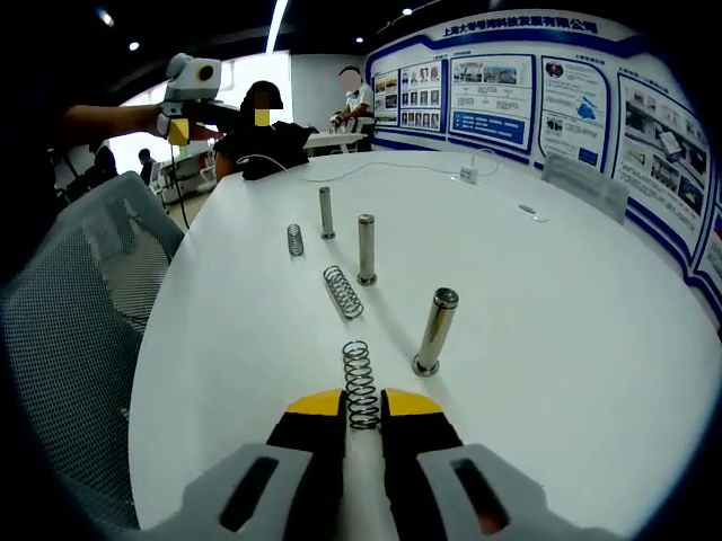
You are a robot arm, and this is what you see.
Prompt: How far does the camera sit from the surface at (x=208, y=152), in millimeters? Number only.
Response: 3191

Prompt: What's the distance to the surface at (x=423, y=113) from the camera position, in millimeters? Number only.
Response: 2644

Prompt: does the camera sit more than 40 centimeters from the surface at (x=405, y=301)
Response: No.

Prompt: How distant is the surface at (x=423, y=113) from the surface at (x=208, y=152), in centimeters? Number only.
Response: 370.9

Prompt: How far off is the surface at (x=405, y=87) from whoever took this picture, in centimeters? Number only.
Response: 271.0

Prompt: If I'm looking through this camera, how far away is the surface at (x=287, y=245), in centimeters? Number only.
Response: 25.7

